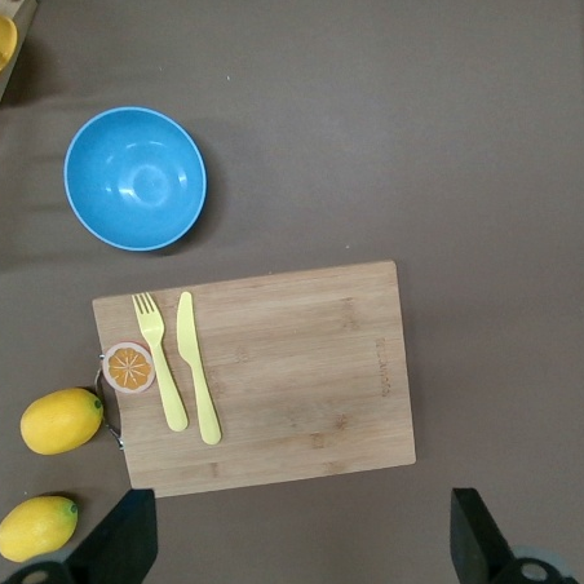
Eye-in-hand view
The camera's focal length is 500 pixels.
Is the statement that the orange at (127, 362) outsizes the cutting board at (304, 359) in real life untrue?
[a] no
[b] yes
b
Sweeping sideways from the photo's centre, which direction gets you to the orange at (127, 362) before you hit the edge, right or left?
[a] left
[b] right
a
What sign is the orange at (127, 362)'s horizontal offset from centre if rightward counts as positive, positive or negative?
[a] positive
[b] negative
b
